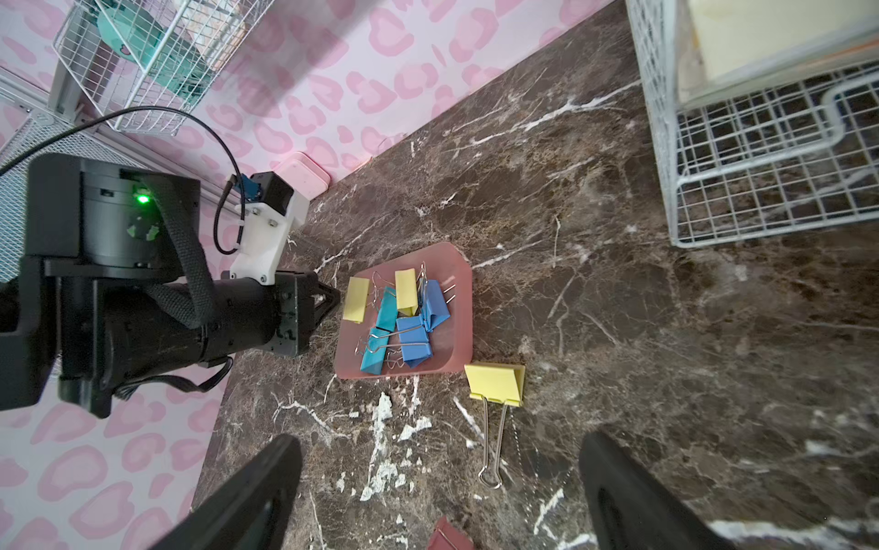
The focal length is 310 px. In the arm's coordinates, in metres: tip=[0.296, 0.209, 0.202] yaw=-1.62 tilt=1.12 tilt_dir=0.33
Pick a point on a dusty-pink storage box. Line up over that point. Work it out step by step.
Dusty-pink storage box: at (463, 332)
Where the gripper would land: (596, 463)
Error right in the picture ≈ -0.091 m
Error up in the picture ≈ 0.105 m
Picture right, in the arm's axes = (cos(yaw), sin(yaw)) = (cos(-1.62), sin(-1.62)) = (-0.049, -0.999)
Picture up, in the arm's axes = (-sin(yaw), cos(yaw)) = (0.999, -0.049)
Move = error right · picture right + error up · picture up = -0.091 · (-0.049, -0.999) + 0.105 · (0.999, -0.049) = (0.109, 0.086) m
Target = tip + move = (0.296, 0.209) + (0.109, 0.086) = (0.405, 0.295) m
Distance to move = √(0.109² + 0.086²) = 0.139 m
Lined up already (within 0.02 m)? 0.139 ≥ 0.02, so no
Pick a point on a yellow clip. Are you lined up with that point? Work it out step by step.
Yellow clip: at (357, 299)
Where the gripper would land: (596, 463)
Error right in the picture ≈ -0.246 m
Error up in the picture ≈ 0.177 m
Picture right, in the arm's axes = (cos(yaw), sin(yaw)) = (cos(-1.62), sin(-1.62)) = (-0.049, -0.999)
Picture up, in the arm's axes = (-sin(yaw), cos(yaw)) = (0.999, -0.049)
Move = error right · picture right + error up · picture up = -0.246 · (-0.049, -0.999) + 0.177 · (0.999, -0.049) = (0.189, 0.237) m
Target = tip + move = (0.296, 0.209) + (0.189, 0.237) = (0.485, 0.446) m
Distance to move = √(0.189² + 0.237²) = 0.303 m
Lined up (within 0.02 m)? 0.303 ≥ 0.02, so no
